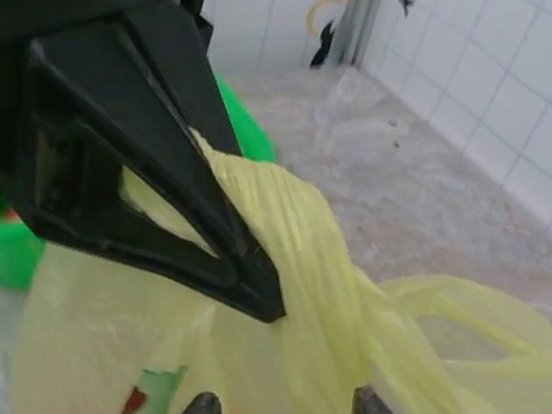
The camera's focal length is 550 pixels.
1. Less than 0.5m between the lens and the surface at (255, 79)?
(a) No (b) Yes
a
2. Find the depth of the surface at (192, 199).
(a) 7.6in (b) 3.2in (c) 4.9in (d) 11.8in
c
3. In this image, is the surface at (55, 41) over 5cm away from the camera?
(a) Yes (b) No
a
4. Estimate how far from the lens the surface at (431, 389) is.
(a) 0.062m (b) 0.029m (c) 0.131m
c
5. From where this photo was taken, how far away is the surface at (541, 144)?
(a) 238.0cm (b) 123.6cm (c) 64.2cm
c
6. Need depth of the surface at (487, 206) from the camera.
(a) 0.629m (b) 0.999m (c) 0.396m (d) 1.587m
a
